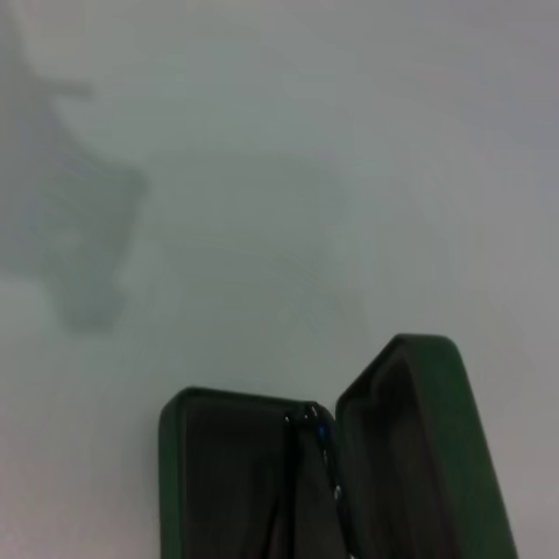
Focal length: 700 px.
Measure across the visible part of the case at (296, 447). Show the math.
Real span: about 8.3 cm
Opposite edges: (160, 447), (486, 447)
Span in pixels = 486 - 160 = 326 px
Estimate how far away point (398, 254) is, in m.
0.28
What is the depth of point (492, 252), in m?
0.32
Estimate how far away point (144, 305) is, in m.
0.22
